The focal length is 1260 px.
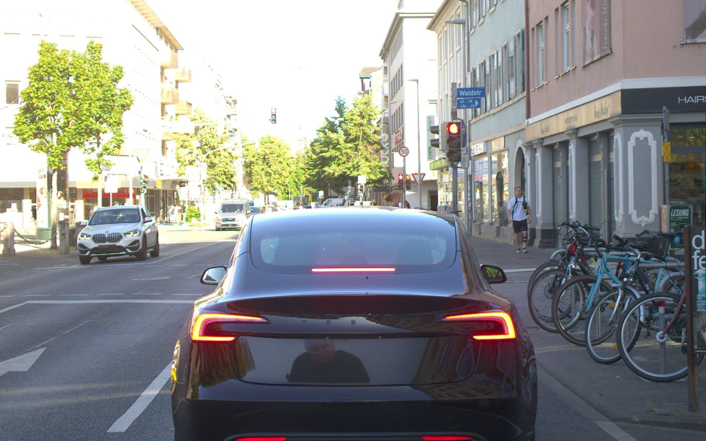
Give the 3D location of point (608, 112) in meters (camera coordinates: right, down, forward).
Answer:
(6.07, -2.43, 29.64)

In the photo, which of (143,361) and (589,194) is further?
(589,194)

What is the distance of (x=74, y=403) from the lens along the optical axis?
31.2 feet

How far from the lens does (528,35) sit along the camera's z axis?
42.0 metres

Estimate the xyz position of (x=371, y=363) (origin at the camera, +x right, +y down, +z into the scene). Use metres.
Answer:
(0.10, 0.67, 5.75)

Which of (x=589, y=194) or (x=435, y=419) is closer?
(x=435, y=419)

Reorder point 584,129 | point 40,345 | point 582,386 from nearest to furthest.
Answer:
1. point 582,386
2. point 40,345
3. point 584,129

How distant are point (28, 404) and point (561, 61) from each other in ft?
93.6

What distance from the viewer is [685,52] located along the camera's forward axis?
26894mm

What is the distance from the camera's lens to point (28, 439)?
806 cm

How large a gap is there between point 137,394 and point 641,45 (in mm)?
19688

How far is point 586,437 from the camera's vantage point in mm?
8020

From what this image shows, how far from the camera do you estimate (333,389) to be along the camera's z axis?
5.72 m

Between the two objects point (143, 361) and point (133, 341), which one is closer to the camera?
point (143, 361)

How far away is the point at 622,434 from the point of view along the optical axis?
808 centimetres

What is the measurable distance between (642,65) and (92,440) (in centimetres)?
2134

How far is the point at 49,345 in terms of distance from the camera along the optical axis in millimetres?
13483

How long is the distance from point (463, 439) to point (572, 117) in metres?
29.0

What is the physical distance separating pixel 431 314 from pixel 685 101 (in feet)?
72.7

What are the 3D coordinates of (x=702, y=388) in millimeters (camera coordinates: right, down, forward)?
(2372, 1159, 8499)

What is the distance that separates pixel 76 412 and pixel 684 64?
67.5ft

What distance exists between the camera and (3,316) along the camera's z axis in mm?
17159

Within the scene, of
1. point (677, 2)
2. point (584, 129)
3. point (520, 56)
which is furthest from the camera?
point (520, 56)
